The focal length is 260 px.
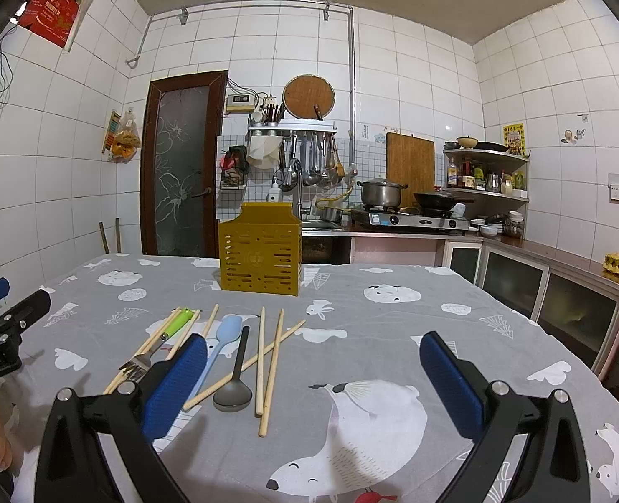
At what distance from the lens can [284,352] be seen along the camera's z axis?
28.7 centimetres

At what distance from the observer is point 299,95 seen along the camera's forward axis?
1.578 metres

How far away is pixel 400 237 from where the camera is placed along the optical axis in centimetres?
127.1

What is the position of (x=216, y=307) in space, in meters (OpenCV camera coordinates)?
(-0.148, 0.089, 0.386)

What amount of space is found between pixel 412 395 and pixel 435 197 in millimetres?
1506

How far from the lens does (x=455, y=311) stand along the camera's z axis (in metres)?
0.386

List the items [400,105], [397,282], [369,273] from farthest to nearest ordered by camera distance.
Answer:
1. [400,105]
2. [369,273]
3. [397,282]

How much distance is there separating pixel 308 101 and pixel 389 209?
94.6 cm

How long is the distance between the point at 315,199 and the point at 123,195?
58.11 inches

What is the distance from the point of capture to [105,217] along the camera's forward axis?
1.428m

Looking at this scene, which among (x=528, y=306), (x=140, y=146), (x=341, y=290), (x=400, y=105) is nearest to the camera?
(x=341, y=290)

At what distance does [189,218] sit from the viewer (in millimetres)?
1707

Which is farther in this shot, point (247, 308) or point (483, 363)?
point (247, 308)

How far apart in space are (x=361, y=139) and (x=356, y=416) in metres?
1.831

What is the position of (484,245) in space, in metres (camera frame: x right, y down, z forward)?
(1.106, -0.045, 1.356)

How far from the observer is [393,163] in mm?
1757

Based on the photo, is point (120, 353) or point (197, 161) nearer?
point (120, 353)

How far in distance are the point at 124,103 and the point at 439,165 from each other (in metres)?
2.615

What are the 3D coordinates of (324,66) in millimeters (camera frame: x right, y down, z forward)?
(110, -1388, 1563)

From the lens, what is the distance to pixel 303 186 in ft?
5.524

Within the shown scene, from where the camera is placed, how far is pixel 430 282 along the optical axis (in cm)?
53.0

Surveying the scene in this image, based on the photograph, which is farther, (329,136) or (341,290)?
(329,136)

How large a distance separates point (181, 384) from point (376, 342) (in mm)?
277
